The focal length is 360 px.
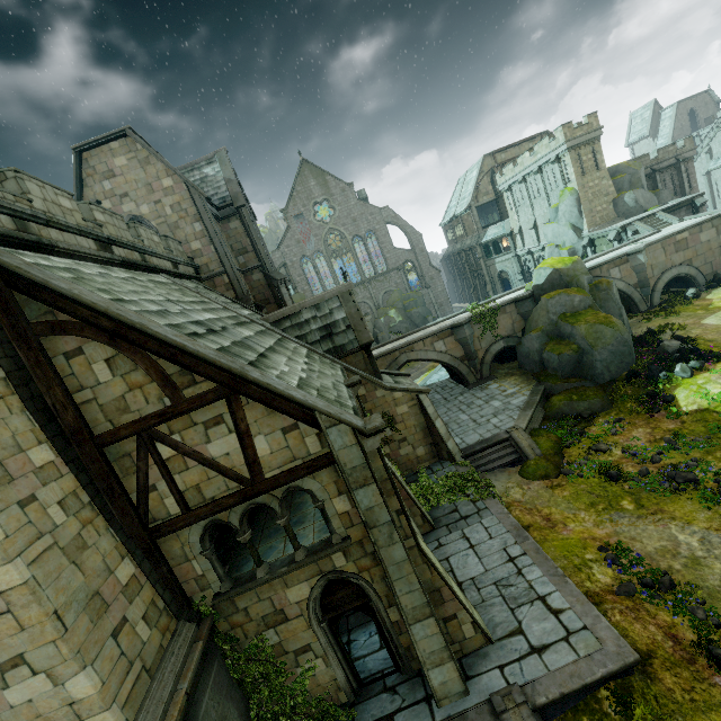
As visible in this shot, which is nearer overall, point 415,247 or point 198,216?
point 198,216

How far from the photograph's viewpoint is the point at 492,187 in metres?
53.2

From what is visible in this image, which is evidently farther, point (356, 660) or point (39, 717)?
point (356, 660)

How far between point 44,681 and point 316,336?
14571 millimetres

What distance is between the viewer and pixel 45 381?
730 cm

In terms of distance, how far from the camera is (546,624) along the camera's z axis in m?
9.41

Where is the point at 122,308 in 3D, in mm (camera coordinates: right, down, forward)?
(-5099, -1121, 7715)

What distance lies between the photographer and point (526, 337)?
24.8m

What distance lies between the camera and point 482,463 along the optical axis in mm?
18344

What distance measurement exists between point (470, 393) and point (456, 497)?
1160cm

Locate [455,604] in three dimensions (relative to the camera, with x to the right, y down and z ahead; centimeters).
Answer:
(243, 624, 922)

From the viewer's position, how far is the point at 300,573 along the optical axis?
28.8 ft

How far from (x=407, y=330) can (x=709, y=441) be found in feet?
135

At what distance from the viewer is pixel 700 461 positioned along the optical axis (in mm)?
13875

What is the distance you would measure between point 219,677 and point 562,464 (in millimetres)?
15211

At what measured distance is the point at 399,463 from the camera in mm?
18688

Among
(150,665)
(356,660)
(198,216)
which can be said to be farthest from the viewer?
(198,216)

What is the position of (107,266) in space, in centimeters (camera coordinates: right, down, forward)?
(-836, -311, 1192)

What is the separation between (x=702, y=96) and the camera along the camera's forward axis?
6369 centimetres

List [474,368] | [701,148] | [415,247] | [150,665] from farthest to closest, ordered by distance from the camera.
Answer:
[701,148] > [415,247] > [474,368] > [150,665]

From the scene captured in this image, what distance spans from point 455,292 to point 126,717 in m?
67.8

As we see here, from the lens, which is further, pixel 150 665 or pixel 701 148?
pixel 701 148

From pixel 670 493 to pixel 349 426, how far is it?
509 inches
